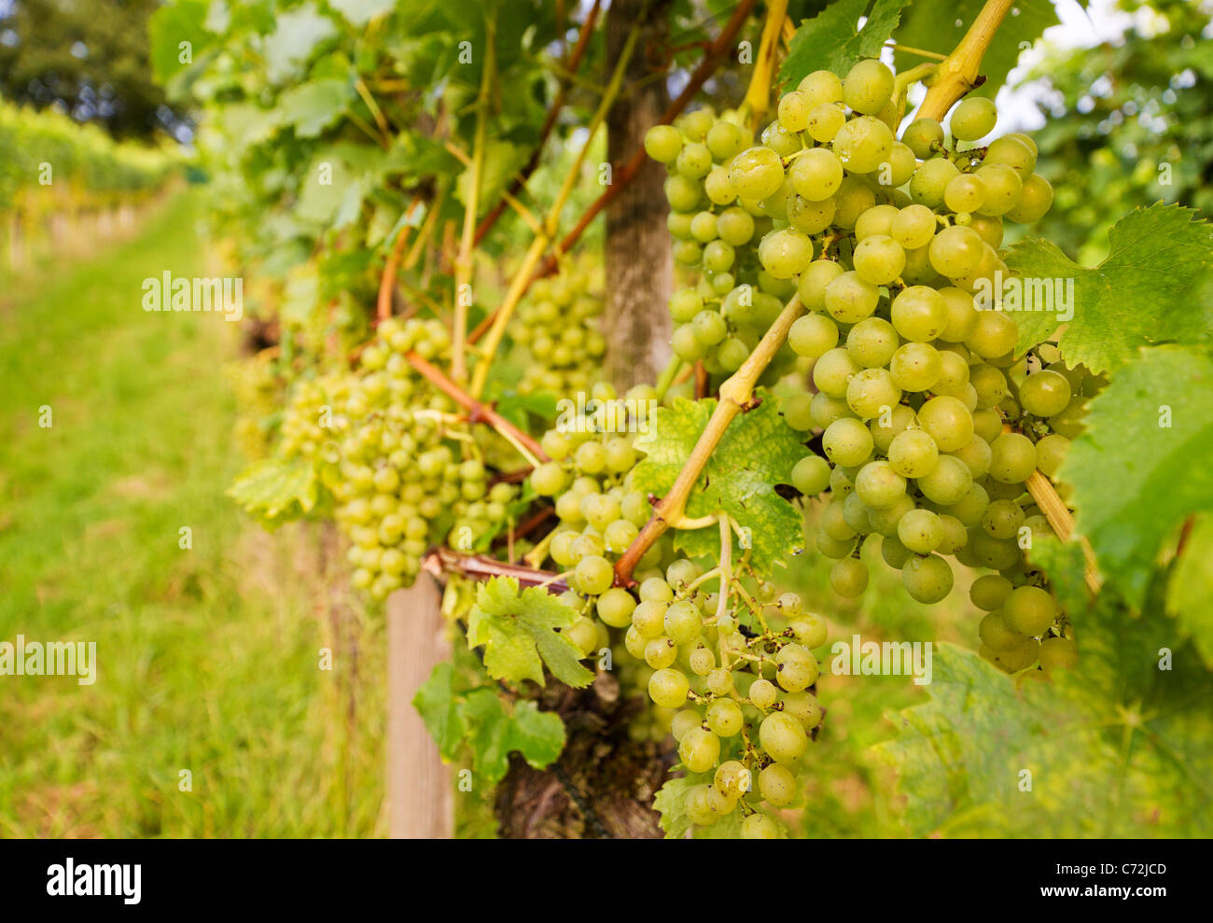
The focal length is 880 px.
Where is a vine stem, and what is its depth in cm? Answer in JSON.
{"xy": [549, 225], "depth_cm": 41.4}
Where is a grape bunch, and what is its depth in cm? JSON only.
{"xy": [884, 328], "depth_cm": 21.1}
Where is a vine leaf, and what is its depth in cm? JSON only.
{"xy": [729, 476], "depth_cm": 26.9}
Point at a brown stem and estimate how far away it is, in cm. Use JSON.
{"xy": [710, 440], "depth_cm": 24.5}
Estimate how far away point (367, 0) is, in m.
0.41
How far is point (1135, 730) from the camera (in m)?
0.18
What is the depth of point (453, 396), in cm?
37.9
